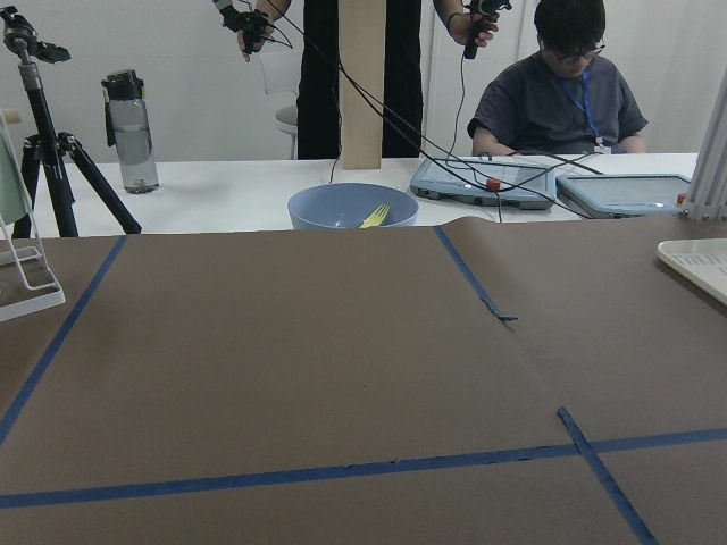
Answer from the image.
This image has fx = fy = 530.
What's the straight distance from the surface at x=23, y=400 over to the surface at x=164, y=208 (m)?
About 0.666m.
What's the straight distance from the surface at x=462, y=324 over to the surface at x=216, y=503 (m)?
About 0.272m.
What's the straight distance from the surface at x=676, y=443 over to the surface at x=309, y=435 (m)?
About 0.259m.
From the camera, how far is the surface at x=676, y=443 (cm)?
About 37.2cm.
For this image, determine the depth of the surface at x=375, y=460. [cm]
About 35.3cm.
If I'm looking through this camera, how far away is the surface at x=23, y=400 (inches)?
About 15.4in.
